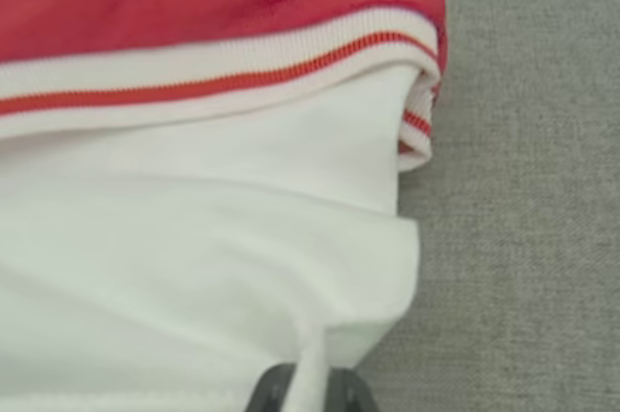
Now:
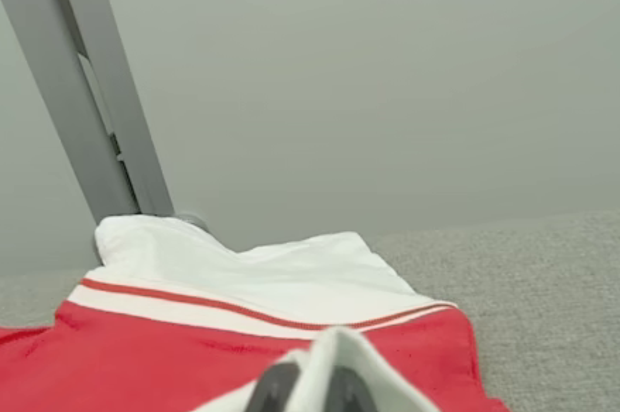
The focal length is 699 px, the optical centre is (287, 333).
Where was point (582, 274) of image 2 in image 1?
out of view
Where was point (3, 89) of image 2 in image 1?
out of view
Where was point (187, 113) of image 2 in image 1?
out of view
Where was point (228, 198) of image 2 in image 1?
out of view
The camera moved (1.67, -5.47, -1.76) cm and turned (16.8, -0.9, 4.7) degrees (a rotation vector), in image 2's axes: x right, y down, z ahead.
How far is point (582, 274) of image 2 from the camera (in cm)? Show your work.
Same point in image 1: out of view, so can't triangulate
Depth ≈ 27.6 cm
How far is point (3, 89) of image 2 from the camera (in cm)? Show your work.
Same point in image 1: out of view, so can't triangulate
Depth ≈ 56.5 cm
